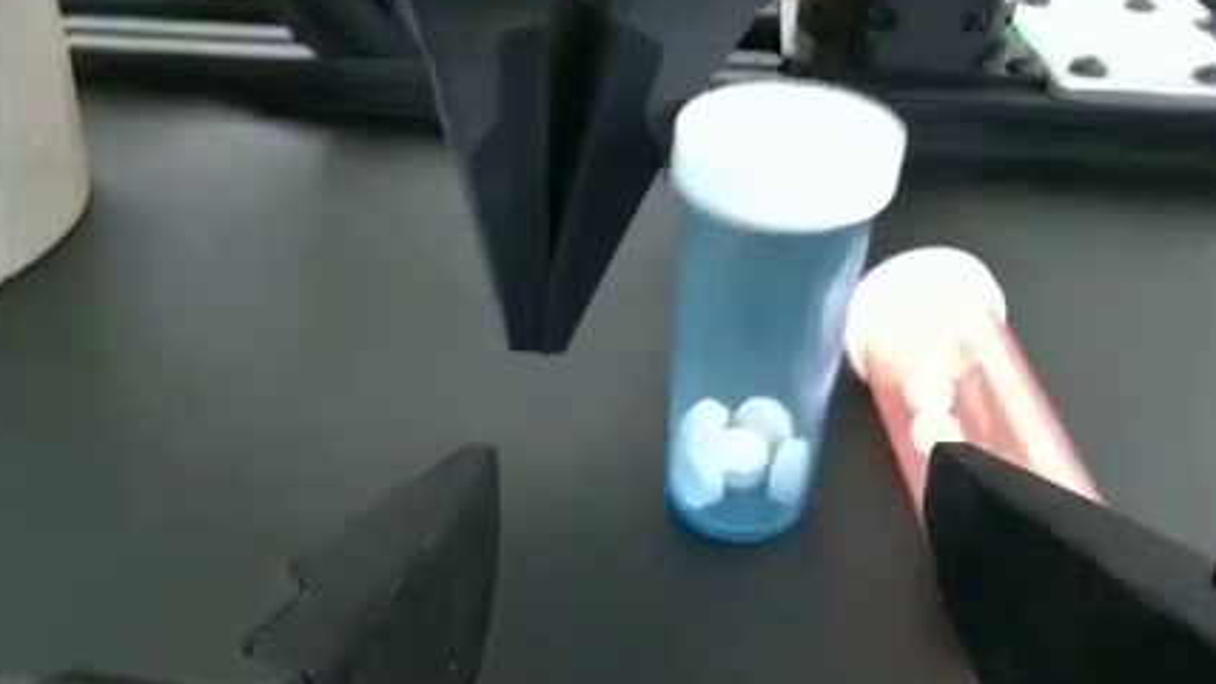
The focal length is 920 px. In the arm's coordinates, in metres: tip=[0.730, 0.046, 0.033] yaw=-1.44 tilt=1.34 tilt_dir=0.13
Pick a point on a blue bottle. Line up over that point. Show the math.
Blue bottle: pixel (758, 317)
Going straight down, the gripper lands at: (699, 627)
Error right in the image ≈ 0.006 m
Error up in the image ≈ 0.017 m
Image right, in the arm's axes = (cos(yaw), sin(yaw)) = (cos(-1.44), sin(-1.44)) = (0.130, -0.991)
Image up, in the arm's axes = (-sin(yaw), cos(yaw)) = (0.991, 0.130)
Move = error right * image right + error up * image up = 0.006 * (0.130, -0.991) + 0.017 * (0.991, 0.130) = (0.018, -0.004) m
Goal = tip + move = (0.730, 0.046) + (0.018, -0.004) = (0.748, 0.042) m
Distance to move = sqrt(0.018^2 + (-0.004)^2) = 0.018 m
Already lined up (within 0.02 m)? 0.018 < 0.02, so yes
